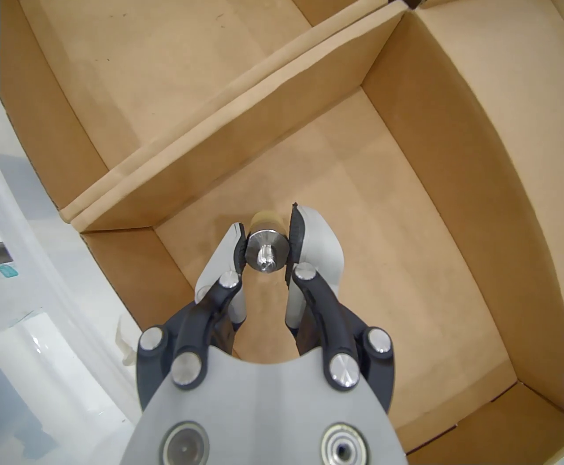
Give an estimate of the distance between pixel 269,376 and pixel 377,253. Measure in cm.
14.2 cm
is pixel 269,376 further away than 8.3 cm from cam
no
How far from the camera would you say pixel 247,86 is? Measure in cm.
10.1 cm
